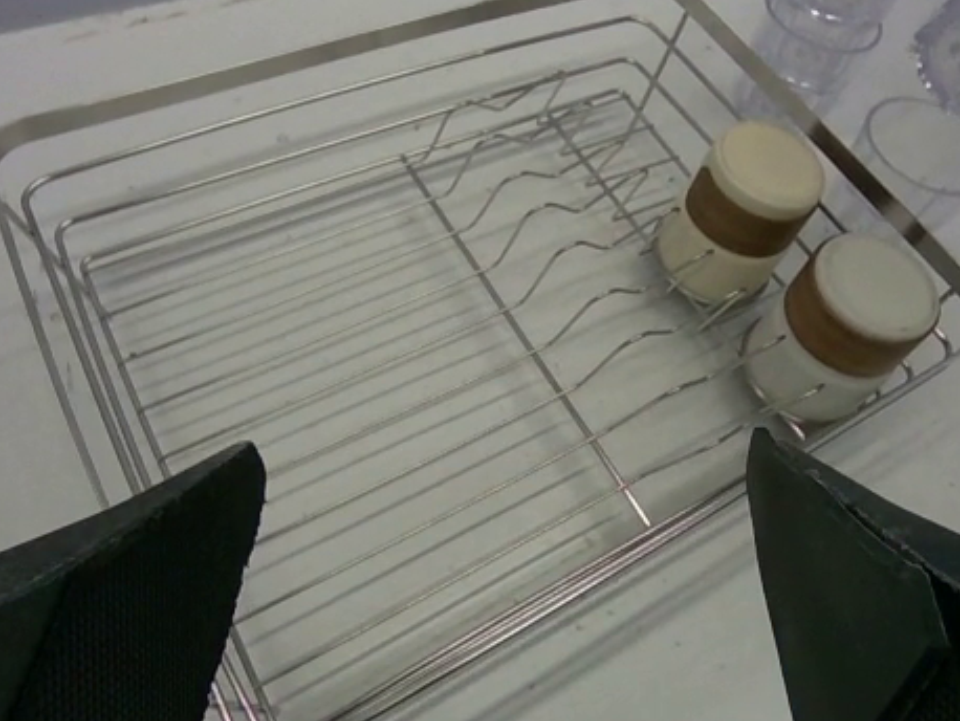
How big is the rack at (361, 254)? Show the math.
Physical size: about 43.2 cm
Edge pixels: (86, 471), (844, 148)
Size in the image = sqrt((844 - 86)^2 + (471 - 148)^2) = 824 px
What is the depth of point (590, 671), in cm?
39.0
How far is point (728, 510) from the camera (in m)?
0.443
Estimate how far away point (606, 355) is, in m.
0.485
